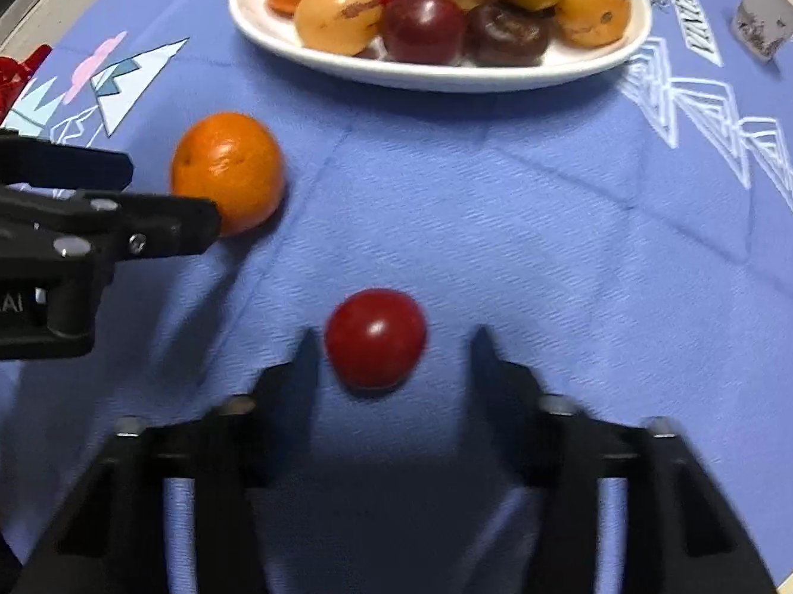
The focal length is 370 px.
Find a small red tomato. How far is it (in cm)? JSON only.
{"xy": [375, 335], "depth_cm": 10.4}
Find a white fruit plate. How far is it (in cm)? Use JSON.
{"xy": [355, 69], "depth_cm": 12.7}
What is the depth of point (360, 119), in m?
0.16
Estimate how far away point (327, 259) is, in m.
0.14
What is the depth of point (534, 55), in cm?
14.3
